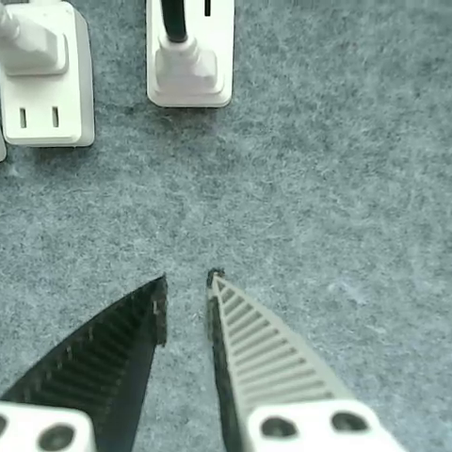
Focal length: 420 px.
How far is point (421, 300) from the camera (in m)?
0.169
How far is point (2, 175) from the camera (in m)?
0.178
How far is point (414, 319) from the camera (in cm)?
17.1
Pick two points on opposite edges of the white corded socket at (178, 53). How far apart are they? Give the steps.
True span ~ 2.9 cm
Edges: (147, 53), (233, 53)
Span in the image = 233 - 147 = 86 px
